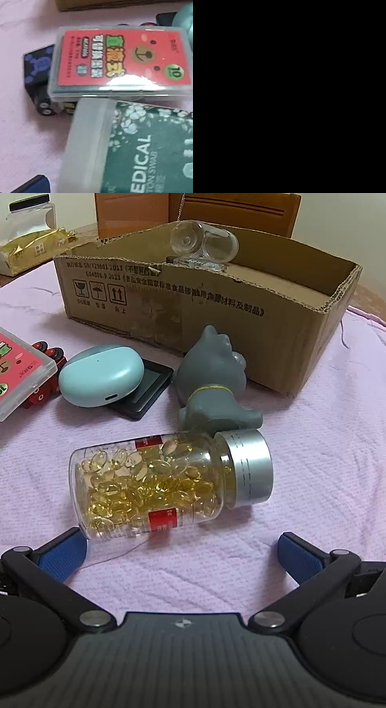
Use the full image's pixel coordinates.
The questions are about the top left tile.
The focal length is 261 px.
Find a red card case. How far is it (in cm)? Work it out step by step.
Location: (123, 61)
Edge pixels: (51, 65), (192, 60)
Size in pixels = √((192 − 51)² + (65 − 60)²) = 141 px
Physical size ≈ 8.6 cm
Depth = focal length × physical size / size in pixels = 261 × 8.6 / 141 = 15.9 cm
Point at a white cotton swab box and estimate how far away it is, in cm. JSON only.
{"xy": [147, 165], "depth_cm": 11.5}
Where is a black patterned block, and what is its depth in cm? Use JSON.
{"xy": [38, 70], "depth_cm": 16.6}
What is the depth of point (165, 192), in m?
0.109
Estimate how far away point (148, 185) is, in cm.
11.0
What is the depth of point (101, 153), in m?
0.118
